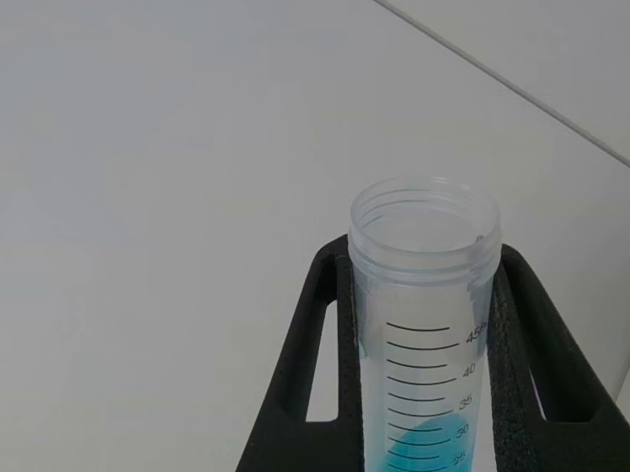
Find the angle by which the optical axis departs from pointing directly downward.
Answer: 87 deg.
